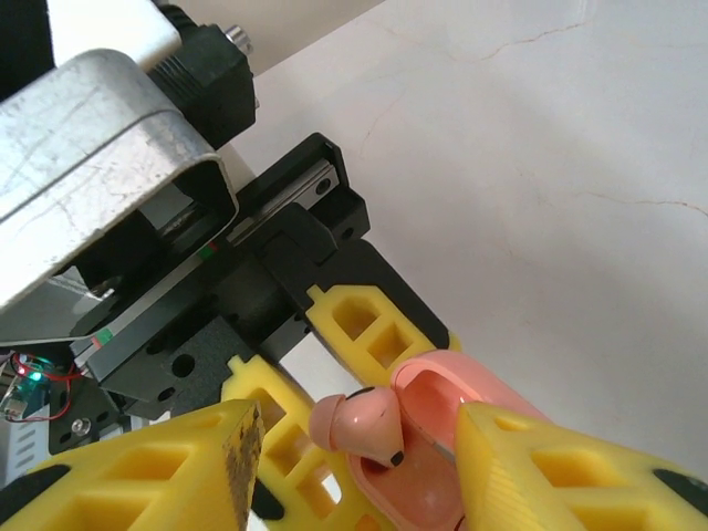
Input: Is the gap between the fingertips and the glossy salmon-pink charging case near (x=416, y=492) smaller than 1 cm? (Y/N)
Output: N
Input: How far are you from the earbud near (x=360, y=425)? Measure from the fingertips.
Output: about 0.1 cm
